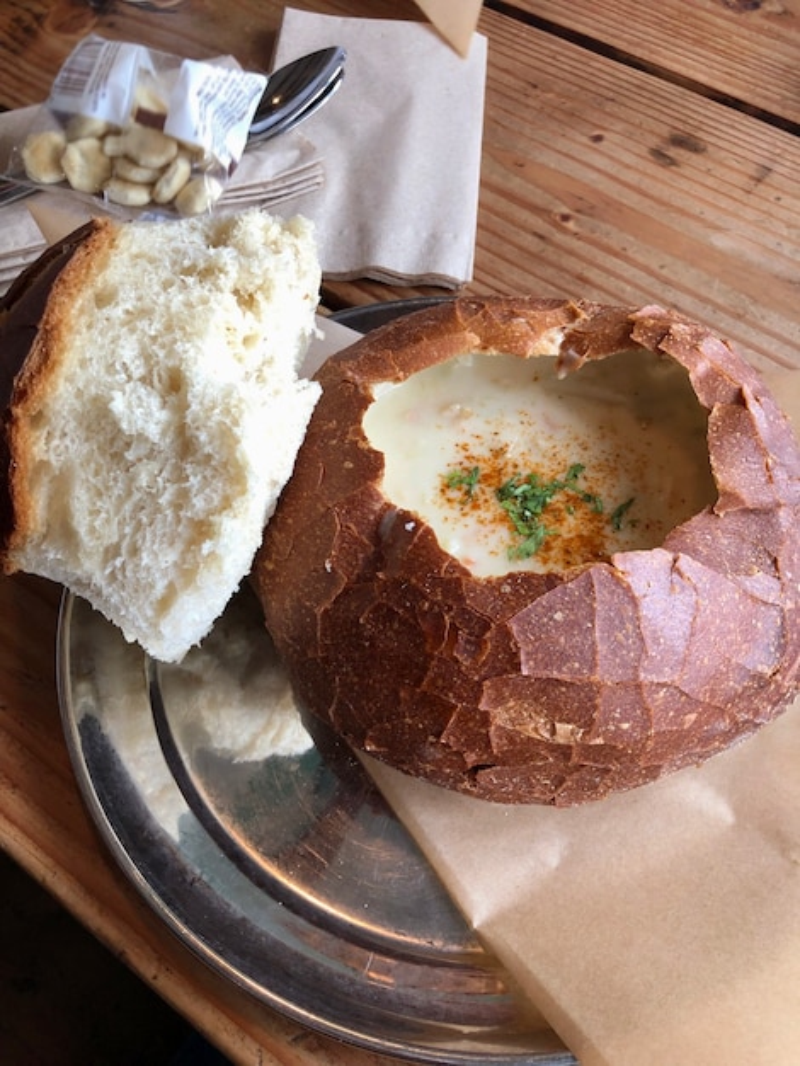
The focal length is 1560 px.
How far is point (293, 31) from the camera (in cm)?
69.9
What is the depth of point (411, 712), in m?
0.472
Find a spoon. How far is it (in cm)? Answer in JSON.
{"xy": [297, 92], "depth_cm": 66.1}
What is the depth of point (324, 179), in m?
0.657
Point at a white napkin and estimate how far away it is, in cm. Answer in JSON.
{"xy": [394, 149], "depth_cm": 66.7}
